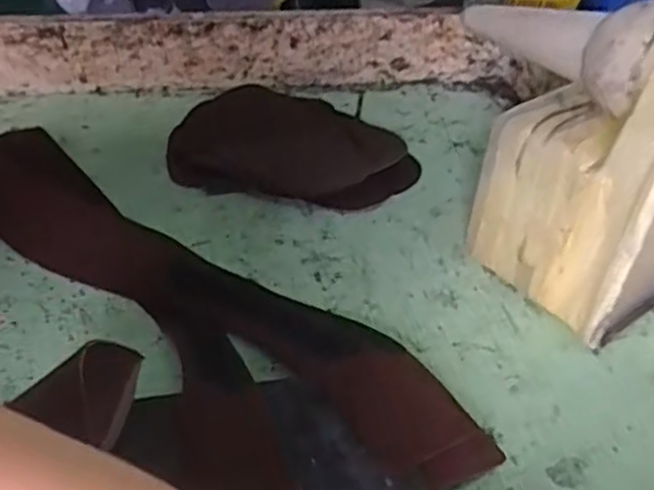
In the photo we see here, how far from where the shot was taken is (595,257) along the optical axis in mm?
436

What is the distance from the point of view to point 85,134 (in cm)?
59.9

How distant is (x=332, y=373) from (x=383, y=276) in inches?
4.70

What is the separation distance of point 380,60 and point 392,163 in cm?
17.2

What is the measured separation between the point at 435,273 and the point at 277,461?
0.205m

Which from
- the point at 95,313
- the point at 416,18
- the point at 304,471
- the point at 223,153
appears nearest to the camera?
the point at 304,471

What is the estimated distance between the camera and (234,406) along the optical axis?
0.376 meters

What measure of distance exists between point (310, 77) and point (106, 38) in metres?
0.198

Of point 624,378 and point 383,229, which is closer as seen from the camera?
point 624,378

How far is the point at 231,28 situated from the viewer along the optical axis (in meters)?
0.647

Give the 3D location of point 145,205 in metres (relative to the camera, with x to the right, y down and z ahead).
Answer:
(-0.138, -0.030, 0.535)

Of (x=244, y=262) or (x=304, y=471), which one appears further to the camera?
(x=244, y=262)

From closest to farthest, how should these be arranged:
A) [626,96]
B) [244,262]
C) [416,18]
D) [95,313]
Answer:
1. [626,96]
2. [95,313]
3. [244,262]
4. [416,18]

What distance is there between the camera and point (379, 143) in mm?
606

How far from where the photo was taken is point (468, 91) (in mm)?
727

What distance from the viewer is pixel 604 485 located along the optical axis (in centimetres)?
39.2

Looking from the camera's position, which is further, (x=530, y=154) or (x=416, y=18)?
(x=416, y=18)

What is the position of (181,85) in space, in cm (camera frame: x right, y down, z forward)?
(-13.9, -15.4, 67.6)

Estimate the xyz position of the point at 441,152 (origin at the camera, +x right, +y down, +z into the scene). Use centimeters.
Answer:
(10.1, -8.2, 63.5)

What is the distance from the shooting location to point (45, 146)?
22.83 inches

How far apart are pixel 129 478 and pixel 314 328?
26.0cm

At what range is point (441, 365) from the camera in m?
0.451

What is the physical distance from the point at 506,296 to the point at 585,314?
0.061 metres
